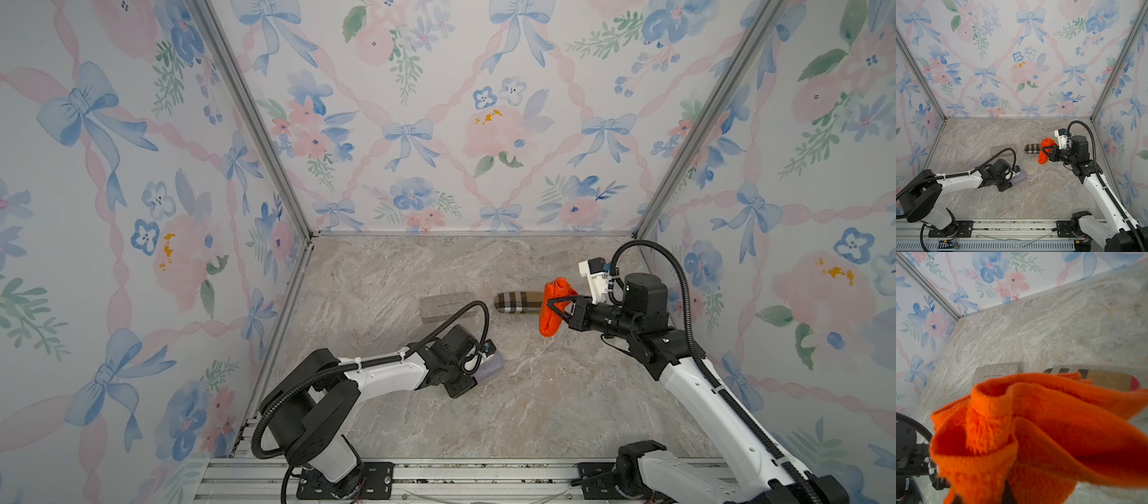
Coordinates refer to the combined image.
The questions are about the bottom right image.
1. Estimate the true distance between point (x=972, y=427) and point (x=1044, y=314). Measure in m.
Around 0.466 metres.
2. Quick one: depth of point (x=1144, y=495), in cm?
Around 24.2 centimetres.
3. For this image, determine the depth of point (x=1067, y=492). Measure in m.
Around 0.104 metres.
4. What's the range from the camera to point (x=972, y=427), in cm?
Around 6.6 centimetres.
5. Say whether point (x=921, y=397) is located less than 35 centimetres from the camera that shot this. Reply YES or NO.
NO.
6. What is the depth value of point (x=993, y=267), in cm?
Around 50.3 centimetres.
